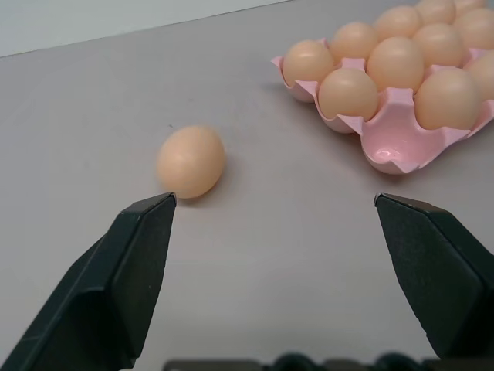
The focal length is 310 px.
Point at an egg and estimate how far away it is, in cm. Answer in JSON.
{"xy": [191, 161], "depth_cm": 17.1}
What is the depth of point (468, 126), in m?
0.19
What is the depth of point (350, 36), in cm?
22.9
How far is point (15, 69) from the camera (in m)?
0.28
